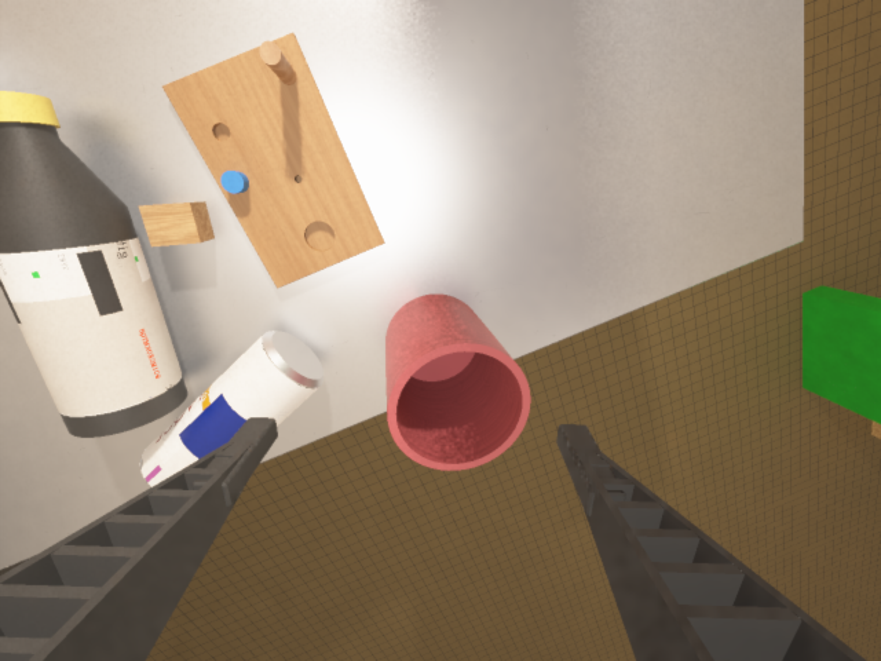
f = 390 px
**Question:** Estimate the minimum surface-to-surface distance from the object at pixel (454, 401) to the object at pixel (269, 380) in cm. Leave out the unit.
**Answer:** 4.6

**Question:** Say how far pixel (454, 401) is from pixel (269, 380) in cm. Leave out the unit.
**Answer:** 13.1

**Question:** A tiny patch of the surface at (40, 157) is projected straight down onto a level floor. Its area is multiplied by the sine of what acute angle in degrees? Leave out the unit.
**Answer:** 41

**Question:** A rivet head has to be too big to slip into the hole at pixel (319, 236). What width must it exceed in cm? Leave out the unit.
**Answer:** 2.0

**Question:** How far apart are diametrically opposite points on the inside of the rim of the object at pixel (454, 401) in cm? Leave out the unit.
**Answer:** 7.2

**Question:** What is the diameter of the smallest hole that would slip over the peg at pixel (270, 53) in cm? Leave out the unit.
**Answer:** 1.0

